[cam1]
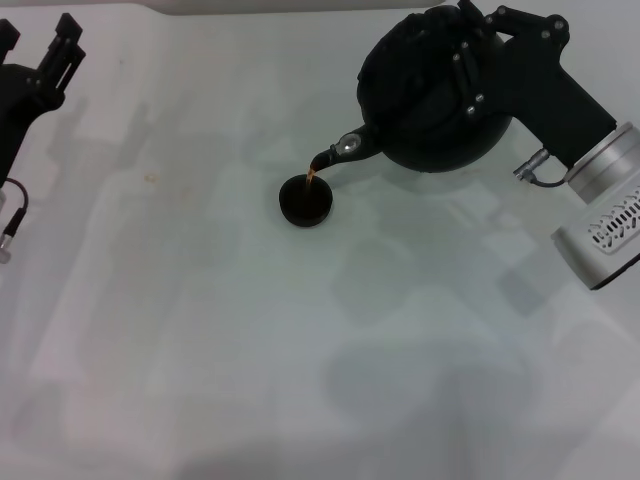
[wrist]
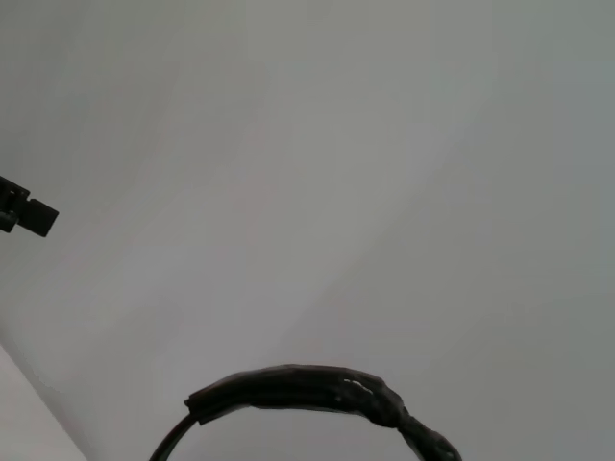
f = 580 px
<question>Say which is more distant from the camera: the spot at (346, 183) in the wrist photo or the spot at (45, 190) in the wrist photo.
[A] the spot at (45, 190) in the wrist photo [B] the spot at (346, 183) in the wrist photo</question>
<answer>[A] the spot at (45, 190) in the wrist photo</answer>
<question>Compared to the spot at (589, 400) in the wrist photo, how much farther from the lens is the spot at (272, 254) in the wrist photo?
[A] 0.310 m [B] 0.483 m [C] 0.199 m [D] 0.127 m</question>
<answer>[D] 0.127 m</answer>
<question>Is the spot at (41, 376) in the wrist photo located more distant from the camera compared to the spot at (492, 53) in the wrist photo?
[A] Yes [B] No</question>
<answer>[A] Yes</answer>
